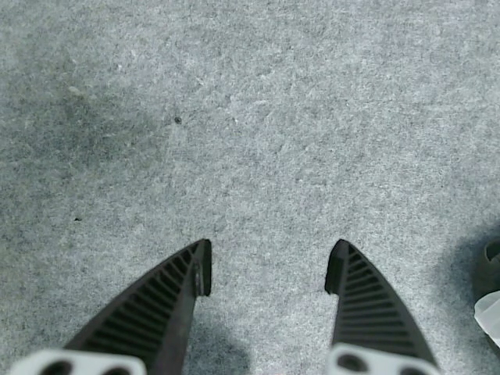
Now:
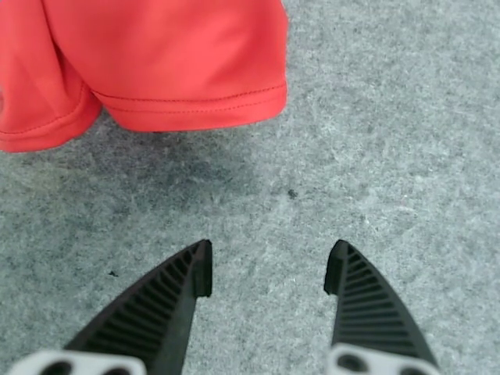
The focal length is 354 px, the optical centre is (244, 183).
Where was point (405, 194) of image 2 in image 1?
[258, 91]
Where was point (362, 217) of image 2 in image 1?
[233, 119]
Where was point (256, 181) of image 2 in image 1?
[151, 120]
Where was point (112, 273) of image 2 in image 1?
[76, 219]
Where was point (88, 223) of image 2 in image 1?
[47, 193]
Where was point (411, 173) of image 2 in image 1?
[258, 75]
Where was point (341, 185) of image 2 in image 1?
[212, 101]
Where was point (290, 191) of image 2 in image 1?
[176, 118]
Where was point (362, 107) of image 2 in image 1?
[209, 37]
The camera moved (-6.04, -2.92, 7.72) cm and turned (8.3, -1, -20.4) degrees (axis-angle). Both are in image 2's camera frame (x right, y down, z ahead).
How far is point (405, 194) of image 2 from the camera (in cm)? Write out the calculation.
Match in image 1: (258, 91)
Lens distortion: small
Without the rotation = (258, 91) rotated by (-8.3, 1, 20.4) degrees = (285, 154)
Disparity in x = 285 - 405 = -120 px
Pixels from centre = 285 - 244 = 41 px
Depth = (focal length * move right - pixels from centre * move ahead) / disparity = (354 * (-6.04) - 41 * 7.72) / (-120) = (-2138.16 - 316.52) / (-120) = -2454.68 / (-120) = 20.5 cm
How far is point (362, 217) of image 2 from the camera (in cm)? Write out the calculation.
Match in image 1: (233, 119)
Lens distortion: small
Without the rotation = (233, 119) rotated by (-8.3, 1, 20.4) degrees = (253, 171)
Disparity in x = 253 - 362 = -109 px
Pixels from centre = 253 - 244 = 9 px
Depth = (focal length * move right - pixels from centre * move ahead) / disparity = (354 * (-6.04) - 9 * 7.72) / (-109) = (-2138.16 - 69.48) / (-109) = -2207.64 / (-109) = 20.3 cm
